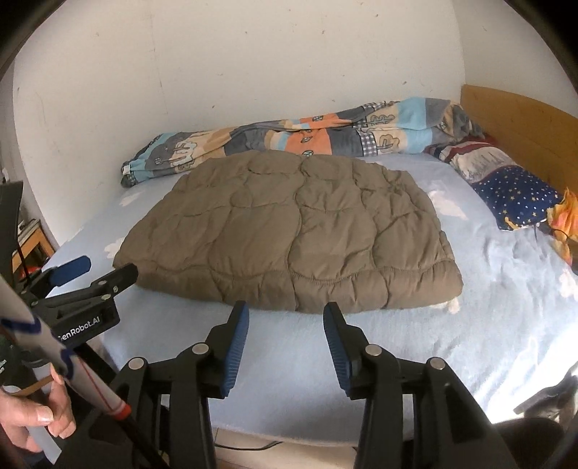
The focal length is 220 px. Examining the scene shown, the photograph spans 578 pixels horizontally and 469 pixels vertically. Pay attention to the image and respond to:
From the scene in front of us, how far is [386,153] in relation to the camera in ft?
2.460

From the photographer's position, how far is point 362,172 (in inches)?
14.49

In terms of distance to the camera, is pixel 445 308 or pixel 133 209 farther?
pixel 133 209

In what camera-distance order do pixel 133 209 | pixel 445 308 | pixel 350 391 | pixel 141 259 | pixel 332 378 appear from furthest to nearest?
pixel 133 209 → pixel 141 259 → pixel 445 308 → pixel 332 378 → pixel 350 391

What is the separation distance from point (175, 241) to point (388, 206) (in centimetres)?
31.4

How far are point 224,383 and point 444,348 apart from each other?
10.62 inches

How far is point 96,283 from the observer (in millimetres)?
120

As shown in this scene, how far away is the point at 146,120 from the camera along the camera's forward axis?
3.331 ft

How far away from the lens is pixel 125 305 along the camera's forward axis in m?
0.323

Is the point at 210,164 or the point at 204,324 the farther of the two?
the point at 210,164

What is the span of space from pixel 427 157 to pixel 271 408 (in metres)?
1.006

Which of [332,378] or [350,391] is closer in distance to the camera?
[350,391]

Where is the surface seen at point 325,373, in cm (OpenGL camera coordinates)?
(4.5, -14.0, -22.2)

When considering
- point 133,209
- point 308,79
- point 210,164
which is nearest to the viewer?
point 210,164

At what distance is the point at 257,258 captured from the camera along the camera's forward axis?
0.832 feet

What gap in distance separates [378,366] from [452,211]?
20.87 inches

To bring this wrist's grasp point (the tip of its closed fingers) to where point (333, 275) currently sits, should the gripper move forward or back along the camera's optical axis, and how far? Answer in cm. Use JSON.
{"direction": "forward", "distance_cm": 10.8}

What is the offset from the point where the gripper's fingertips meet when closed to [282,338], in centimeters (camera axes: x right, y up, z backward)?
(-0.5, -7.2, -13.2)

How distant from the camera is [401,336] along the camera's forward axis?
232 millimetres

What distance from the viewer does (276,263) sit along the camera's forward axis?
0.826ft

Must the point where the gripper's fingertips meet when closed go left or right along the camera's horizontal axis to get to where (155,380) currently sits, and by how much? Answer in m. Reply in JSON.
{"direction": "left", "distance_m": 0.047}

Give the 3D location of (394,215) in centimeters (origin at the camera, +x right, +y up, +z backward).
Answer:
(15.3, 4.9, -28.6)

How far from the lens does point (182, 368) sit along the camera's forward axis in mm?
63

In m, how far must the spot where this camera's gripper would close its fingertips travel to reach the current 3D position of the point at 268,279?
0.120

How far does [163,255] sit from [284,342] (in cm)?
20.8

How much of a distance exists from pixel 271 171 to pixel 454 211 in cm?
43.6

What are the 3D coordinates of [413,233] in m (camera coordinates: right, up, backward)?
(0.162, 0.020, -0.250)
